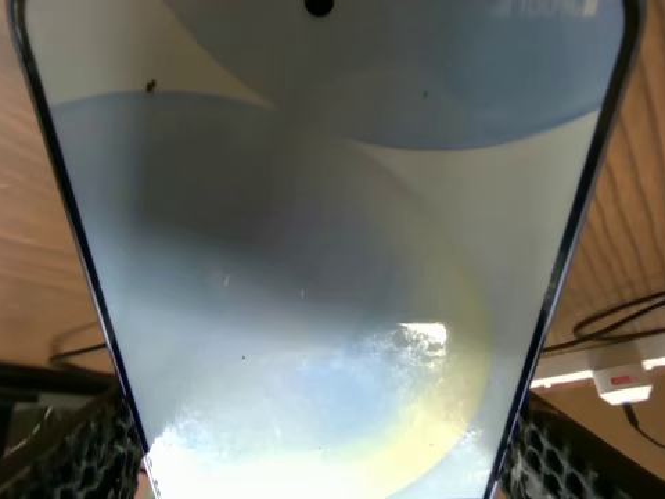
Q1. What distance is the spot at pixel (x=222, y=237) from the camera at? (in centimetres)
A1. 6.8 centimetres.

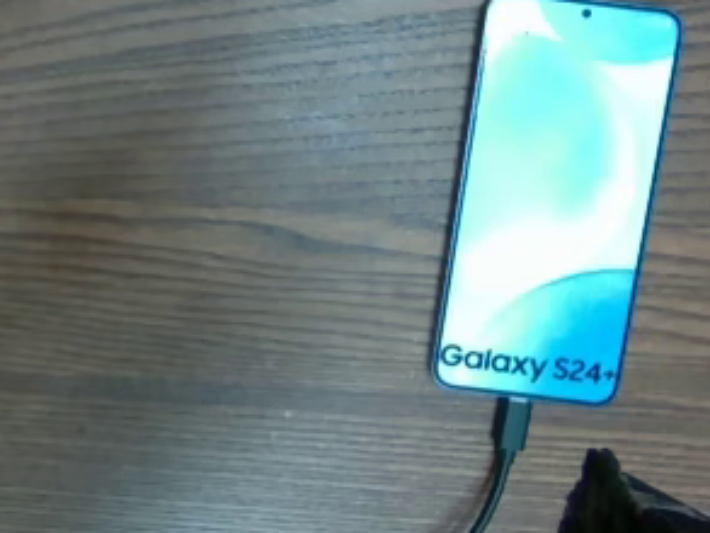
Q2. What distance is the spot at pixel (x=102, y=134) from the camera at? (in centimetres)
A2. 30.2 centimetres.

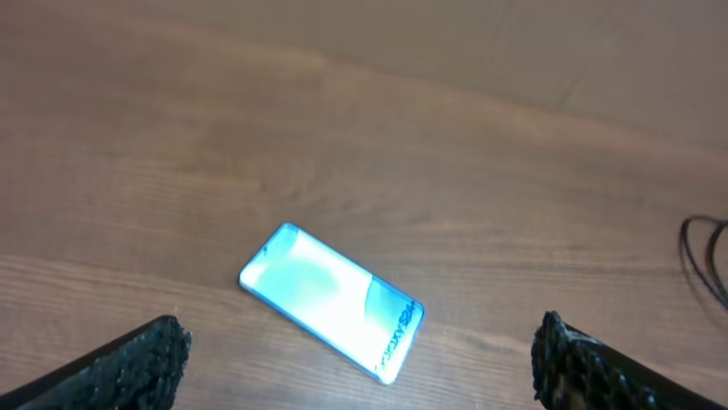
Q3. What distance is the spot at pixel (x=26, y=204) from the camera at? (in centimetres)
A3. 33.0 centimetres.

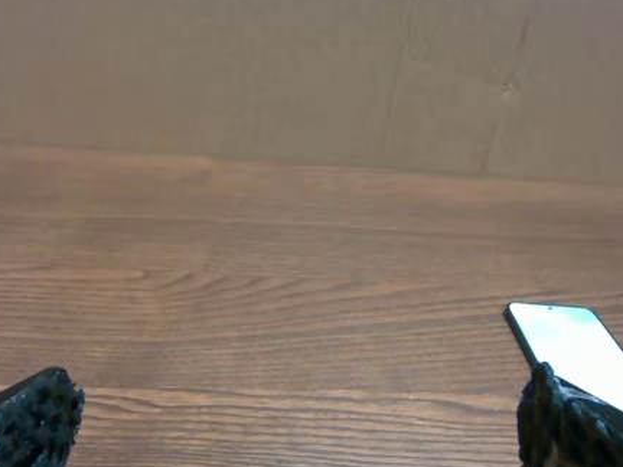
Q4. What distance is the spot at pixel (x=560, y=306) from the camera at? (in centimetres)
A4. 41.0 centimetres.

